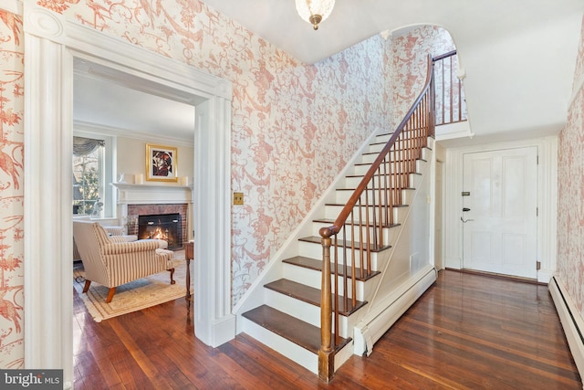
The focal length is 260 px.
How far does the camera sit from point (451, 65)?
3949 millimetres

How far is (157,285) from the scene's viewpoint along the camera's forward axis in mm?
3441

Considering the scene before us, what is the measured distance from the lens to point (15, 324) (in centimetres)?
128

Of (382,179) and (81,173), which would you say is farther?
(81,173)

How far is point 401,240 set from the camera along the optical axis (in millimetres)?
2676

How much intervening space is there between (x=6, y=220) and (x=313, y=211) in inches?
92.7

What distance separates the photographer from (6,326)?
126cm

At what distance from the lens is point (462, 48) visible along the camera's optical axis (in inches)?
95.3

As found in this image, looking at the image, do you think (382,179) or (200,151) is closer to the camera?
(200,151)

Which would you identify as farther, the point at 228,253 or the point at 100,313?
the point at 100,313

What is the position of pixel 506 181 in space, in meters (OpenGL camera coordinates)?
(3.15, 0.20, -3.83)

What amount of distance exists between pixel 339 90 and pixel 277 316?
9.29 feet

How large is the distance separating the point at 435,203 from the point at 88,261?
184 inches

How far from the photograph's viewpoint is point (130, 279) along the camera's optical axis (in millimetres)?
3051

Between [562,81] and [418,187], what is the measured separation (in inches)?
62.7

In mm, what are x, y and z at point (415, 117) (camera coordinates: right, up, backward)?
(1522, 955, -3223)

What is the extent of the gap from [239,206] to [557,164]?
163 inches

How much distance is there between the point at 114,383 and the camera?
1659 millimetres

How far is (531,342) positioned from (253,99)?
3008 millimetres

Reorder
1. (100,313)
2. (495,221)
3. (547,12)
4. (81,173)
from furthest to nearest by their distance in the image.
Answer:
(81,173), (495,221), (100,313), (547,12)

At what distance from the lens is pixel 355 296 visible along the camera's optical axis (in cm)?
196

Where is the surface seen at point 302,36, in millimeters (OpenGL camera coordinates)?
(94, 1419, -2354)

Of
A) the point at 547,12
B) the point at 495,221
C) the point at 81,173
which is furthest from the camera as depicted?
the point at 81,173
